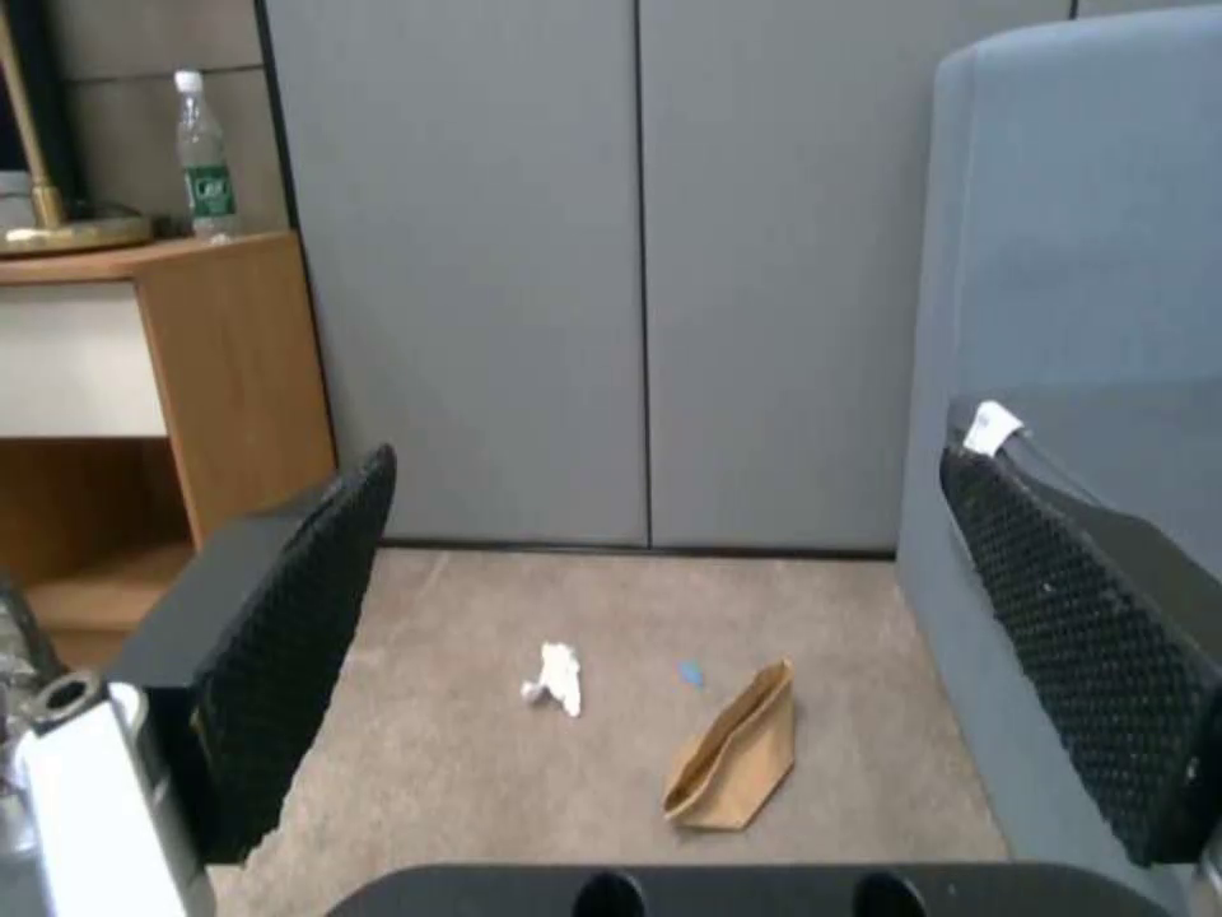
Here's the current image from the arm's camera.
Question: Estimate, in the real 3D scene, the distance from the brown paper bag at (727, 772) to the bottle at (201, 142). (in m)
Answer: About 0.956 m, straight-line.

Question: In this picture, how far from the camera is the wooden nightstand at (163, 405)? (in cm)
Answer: Estimated at 76.4 cm.

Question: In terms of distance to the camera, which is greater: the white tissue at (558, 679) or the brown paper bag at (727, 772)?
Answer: The white tissue is farther.

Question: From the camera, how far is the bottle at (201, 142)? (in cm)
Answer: 88.5 cm, roughly.

